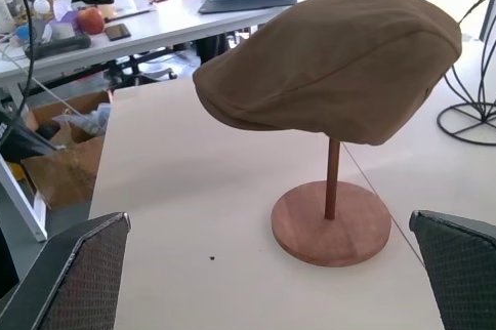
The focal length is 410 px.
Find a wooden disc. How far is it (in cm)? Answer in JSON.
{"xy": [344, 241], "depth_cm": 45.7}
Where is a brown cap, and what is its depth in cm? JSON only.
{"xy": [344, 65], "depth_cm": 31.6}
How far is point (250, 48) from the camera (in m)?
0.356
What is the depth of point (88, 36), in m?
1.282
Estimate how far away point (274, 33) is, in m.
0.343
